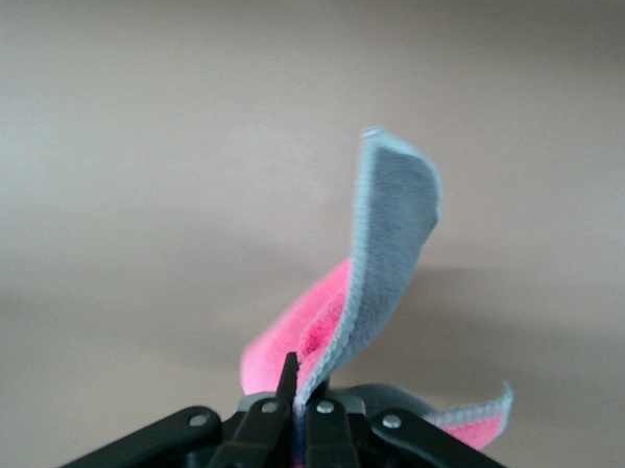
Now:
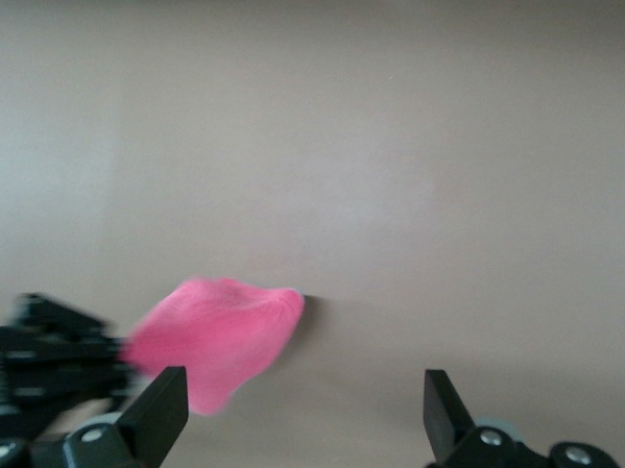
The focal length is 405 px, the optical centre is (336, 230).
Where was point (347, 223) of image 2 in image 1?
[227, 239]
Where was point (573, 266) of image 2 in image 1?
[457, 290]
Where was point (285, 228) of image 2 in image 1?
[162, 243]
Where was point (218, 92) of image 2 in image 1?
[89, 87]
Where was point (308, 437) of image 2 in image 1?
hidden
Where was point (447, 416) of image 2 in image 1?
on the gripper
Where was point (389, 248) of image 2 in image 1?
[270, 267]
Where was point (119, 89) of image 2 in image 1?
out of view
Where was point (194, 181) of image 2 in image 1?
[64, 188]
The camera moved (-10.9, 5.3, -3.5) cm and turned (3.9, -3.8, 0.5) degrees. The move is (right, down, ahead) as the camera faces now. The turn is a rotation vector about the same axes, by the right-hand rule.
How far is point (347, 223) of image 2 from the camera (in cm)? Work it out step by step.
Match in image 1: (227, 239)
Lens distortion: small
With the camera's turn undone = (227, 239) rotated by (-3.9, 3.8, -0.5) degrees = (255, 267)
Disparity in x = 255 − 347 = -92 px
Pixels from centre = 255 − 336 = -81 px
Depth = (focal length × move right − pixels from centre × move ahead) ÷ disparity = (405 × (-10.9) − (-81) × (-3.5)) ÷ (-92) = (-4414.5 − 283.5) ÷ (-92) = -4698 ÷ (-92) = 51.1 cm
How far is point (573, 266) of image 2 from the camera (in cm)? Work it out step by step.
Match in image 1: (457, 290)
Lens distortion: small
With the camera's turn undone = (457, 290) rotated by (-3.9, 3.8, -0.5) degrees = (489, 319)
Disparity in x = 489 − 573 = -84 px
Pixels from centre = 489 − 336 = 153 px
Depth = (focal length × move right − pixels from centre × move ahead) ÷ disparity = (405 × (-10.9) − 153 × (-3.5)) ÷ (-84) = (-4414.5 − (-535.5)) ÷ (-84) = -3879 ÷ (-84) = 46.2 cm
